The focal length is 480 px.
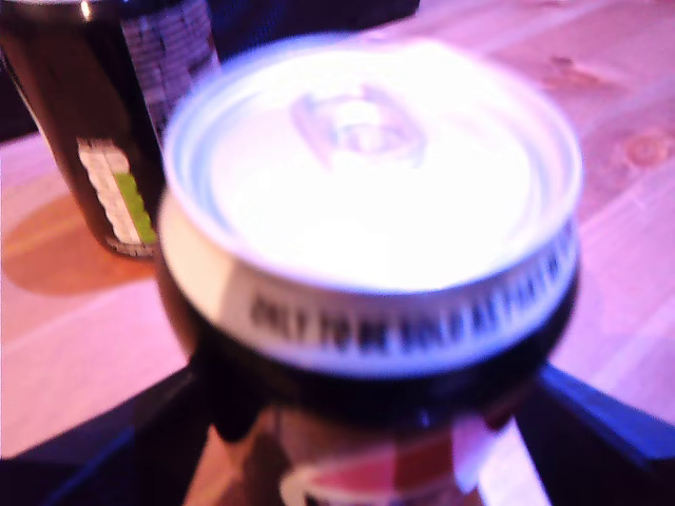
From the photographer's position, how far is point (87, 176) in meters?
0.16

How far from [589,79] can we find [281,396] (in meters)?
0.33

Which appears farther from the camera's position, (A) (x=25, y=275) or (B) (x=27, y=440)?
(A) (x=25, y=275)

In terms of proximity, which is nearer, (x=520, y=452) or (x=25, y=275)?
(x=520, y=452)

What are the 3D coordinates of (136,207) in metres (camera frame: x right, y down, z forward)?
(-0.074, -0.018, 0.170)

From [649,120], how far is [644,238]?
0.352ft

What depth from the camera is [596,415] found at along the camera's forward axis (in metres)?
0.09

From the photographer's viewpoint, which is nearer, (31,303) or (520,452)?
(520,452)

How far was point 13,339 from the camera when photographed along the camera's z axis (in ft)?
0.57

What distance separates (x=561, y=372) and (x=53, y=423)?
15.3cm

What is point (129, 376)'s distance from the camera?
6.52 inches

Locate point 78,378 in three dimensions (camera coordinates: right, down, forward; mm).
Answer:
(-91, 41, 165)

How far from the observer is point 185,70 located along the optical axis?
148 millimetres

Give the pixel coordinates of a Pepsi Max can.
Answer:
[370,211]

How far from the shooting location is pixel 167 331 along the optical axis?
0.584ft

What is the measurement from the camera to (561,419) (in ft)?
0.33

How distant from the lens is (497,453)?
14.8 centimetres

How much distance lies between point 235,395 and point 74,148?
0.13 m
